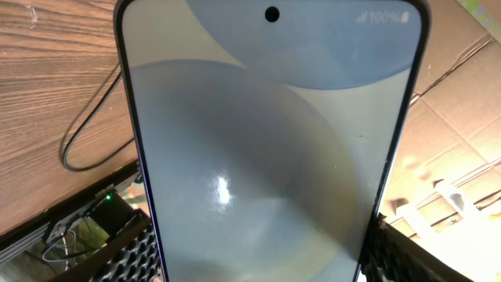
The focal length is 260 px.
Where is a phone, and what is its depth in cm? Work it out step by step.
Position in the image: (270, 149)
Opposite edges: (137, 140), (398, 140)
Apparent span = 398 - 137 = 261 px
Real span: about 7.6 cm
Distance = focal length * real span / apparent span = 260 * 7.6 / 261 = 7.6 cm
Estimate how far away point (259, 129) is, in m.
0.073
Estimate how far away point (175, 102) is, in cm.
7.1
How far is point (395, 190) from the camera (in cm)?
89.3
